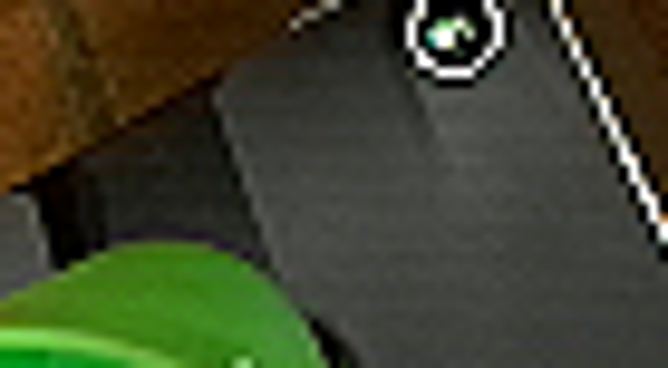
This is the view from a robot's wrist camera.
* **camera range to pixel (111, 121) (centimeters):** 95.6
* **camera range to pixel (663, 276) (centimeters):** 46.5
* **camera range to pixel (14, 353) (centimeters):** 16.0
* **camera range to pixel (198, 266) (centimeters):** 18.5
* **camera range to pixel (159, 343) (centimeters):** 13.0
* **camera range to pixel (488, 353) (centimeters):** 50.6
